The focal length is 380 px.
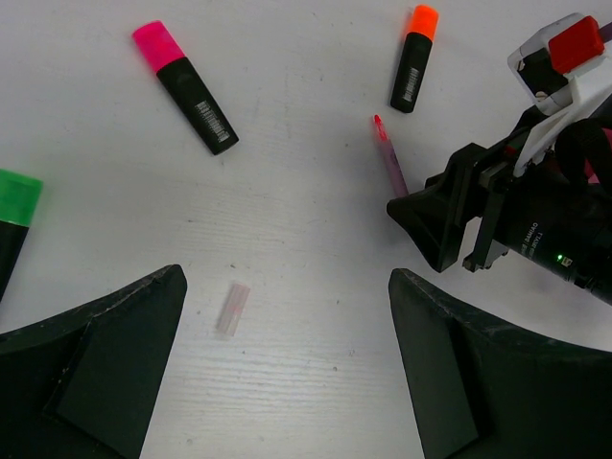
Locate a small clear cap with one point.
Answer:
[232, 308]

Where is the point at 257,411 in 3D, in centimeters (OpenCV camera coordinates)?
(-3.8, 14.2, 28.9)

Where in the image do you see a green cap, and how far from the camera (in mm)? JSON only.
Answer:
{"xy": [16, 196], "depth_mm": 234}

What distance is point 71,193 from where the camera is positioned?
258mm

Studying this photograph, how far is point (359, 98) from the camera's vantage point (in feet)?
1.137

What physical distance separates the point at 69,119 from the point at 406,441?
376mm

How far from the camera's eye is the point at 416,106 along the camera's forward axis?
1.208 ft

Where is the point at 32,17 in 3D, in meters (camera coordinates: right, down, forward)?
(-0.192, -0.149, 0.260)

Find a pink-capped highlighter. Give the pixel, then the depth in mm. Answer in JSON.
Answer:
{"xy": [186, 88], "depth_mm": 278}

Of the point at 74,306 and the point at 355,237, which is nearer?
the point at 74,306

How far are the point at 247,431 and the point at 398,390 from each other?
0.447ft

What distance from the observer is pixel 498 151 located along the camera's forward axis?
8.89 inches

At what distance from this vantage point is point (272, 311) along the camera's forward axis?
0.301m

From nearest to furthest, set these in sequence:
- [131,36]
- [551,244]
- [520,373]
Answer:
[520,373]
[551,244]
[131,36]

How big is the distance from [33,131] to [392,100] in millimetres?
290

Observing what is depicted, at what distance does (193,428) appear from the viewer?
272 mm

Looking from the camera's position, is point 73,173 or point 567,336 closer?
point 73,173

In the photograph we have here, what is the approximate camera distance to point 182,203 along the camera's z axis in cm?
28.4

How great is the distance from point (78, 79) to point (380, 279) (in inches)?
11.23

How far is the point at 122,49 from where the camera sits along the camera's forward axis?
0.915ft

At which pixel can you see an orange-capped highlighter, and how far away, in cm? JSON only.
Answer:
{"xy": [413, 59], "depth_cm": 35.4}
